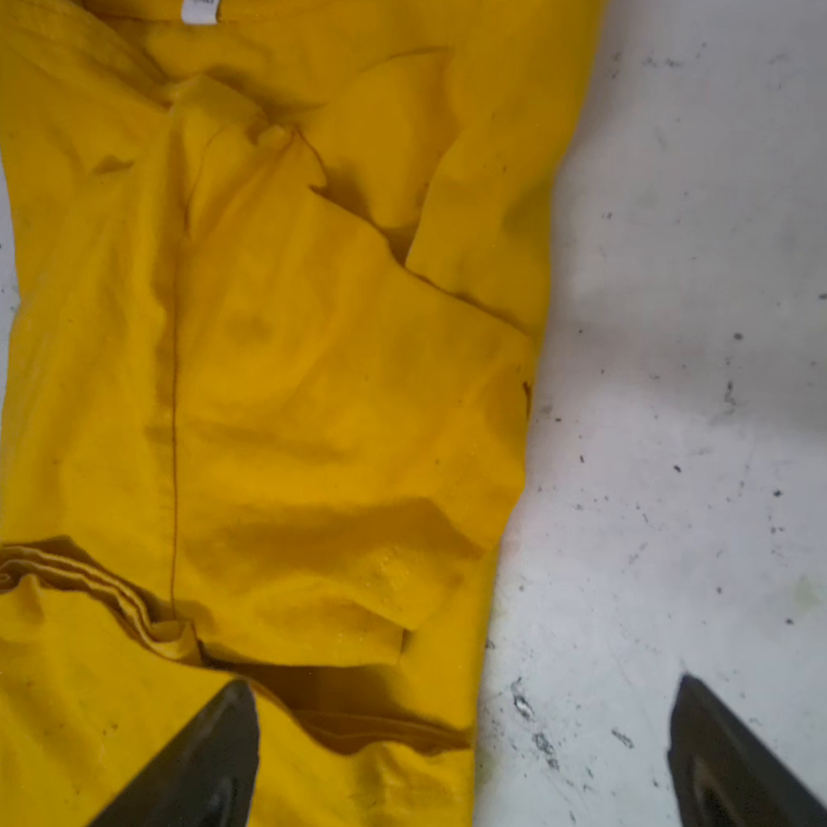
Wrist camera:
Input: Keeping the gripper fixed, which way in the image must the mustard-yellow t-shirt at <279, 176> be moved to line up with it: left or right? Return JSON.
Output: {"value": "right"}
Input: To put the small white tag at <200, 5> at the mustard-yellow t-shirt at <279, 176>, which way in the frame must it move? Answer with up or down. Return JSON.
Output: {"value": "down"}
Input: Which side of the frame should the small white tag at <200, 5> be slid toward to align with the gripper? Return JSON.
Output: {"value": "right"}
